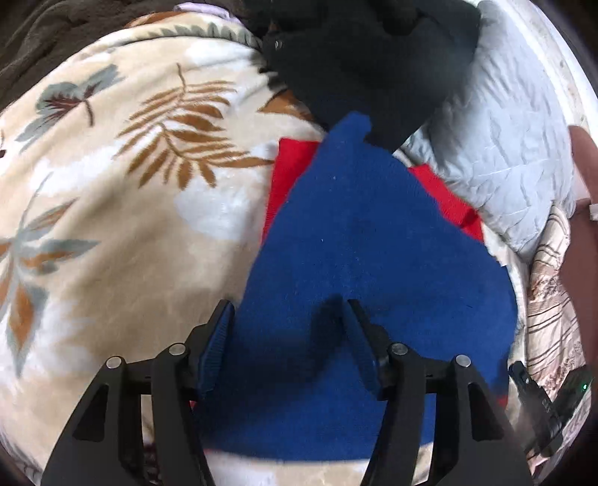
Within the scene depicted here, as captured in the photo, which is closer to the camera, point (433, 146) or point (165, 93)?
point (165, 93)

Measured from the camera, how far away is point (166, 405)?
0.047 m

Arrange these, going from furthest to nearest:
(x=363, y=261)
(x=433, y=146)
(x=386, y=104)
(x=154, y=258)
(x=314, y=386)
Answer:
(x=433, y=146) > (x=386, y=104) > (x=363, y=261) > (x=154, y=258) > (x=314, y=386)

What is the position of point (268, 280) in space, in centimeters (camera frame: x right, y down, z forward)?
(-1.0, 1.8, 11.2)

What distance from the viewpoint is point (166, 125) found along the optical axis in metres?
0.137

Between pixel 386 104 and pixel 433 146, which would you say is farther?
pixel 433 146

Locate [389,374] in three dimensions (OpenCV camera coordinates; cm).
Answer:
(3.5, 4.5, 6.4)

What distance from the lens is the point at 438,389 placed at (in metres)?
0.059

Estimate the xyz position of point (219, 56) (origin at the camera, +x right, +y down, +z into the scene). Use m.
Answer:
(-0.081, -0.219, 0.193)

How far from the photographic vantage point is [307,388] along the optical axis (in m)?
0.094

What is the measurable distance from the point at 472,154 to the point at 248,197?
0.873 ft

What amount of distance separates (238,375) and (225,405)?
1.7cm

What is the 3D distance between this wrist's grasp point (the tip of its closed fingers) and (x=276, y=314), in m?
0.026

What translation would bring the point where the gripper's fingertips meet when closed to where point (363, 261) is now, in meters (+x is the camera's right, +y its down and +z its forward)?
(0.048, -0.023, 0.010)

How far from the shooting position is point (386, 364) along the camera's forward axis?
6.9 centimetres

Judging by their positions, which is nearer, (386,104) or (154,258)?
(154,258)

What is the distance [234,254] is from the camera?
0.449 feet

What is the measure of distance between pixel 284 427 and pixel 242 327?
5.5 cm

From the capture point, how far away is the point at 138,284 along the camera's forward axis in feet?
0.352

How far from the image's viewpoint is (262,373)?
93 mm

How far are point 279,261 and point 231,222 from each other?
0.048 m

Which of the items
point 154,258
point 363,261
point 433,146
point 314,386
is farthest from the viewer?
point 433,146

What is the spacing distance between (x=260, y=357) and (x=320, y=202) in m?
0.089

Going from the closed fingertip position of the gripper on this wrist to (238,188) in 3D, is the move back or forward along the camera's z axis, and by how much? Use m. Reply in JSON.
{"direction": "forward", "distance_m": 0.024}

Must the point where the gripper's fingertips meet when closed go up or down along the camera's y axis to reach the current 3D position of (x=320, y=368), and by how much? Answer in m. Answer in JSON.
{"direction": "down", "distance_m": 0.026}

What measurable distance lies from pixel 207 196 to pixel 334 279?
0.315 ft

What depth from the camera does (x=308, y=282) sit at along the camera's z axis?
0.375 feet
